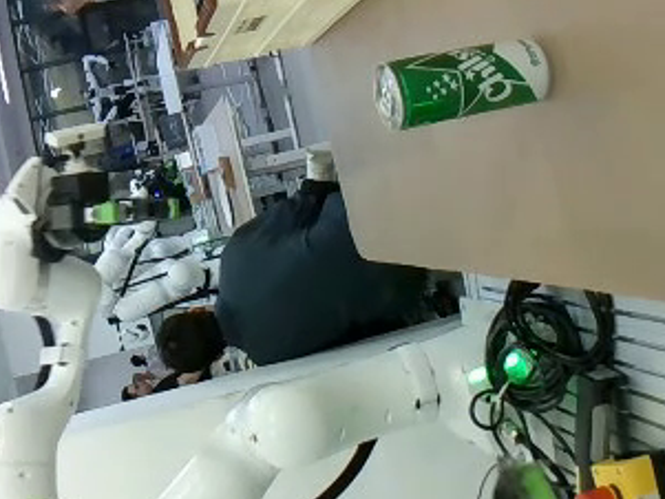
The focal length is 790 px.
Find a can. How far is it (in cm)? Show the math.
Position in the image: (440, 87)
Endpoints: (456, 49), (468, 116)
Size in pixels = sqrt((468 - 456)^2 + (116 - 49)^2) = 68 px
Real size: about 5.3 cm
Depth = focal length * real size / size in pixels = 790 * 5.3 / 68 = 61.6 cm
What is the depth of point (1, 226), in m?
1.037
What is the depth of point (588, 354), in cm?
87.5
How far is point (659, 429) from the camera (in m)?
0.791
